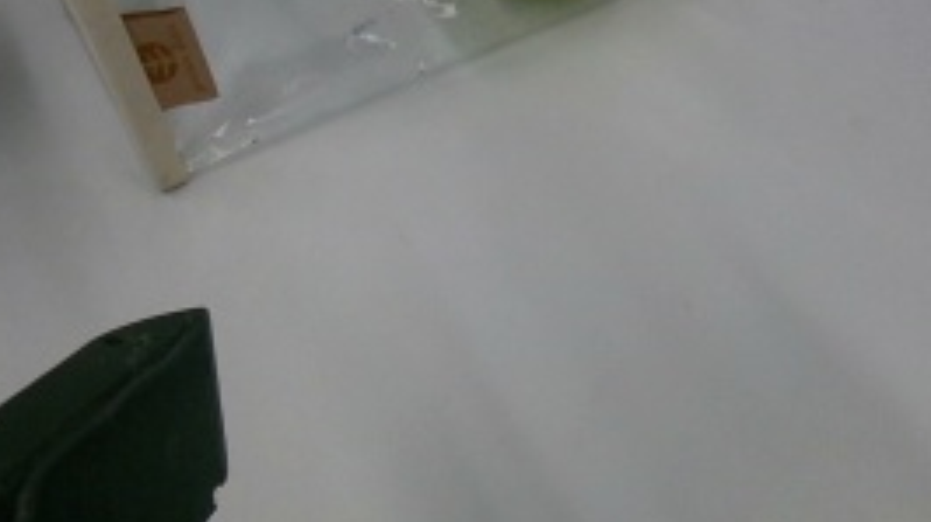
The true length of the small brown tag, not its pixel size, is 0.03 m.
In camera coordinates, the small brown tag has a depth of 0.22 m.
